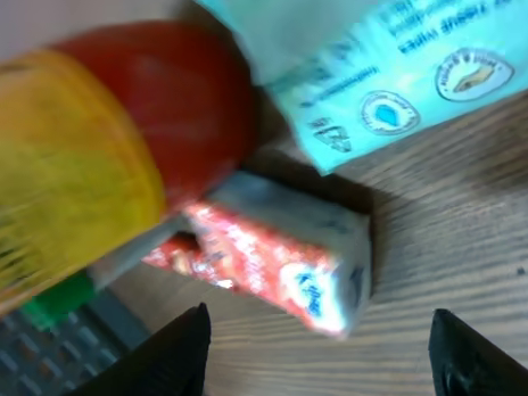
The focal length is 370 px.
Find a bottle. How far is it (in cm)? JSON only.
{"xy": [107, 122], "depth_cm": 9.1}
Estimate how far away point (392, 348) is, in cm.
17.4
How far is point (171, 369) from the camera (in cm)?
7.2
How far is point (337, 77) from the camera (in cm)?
7.7
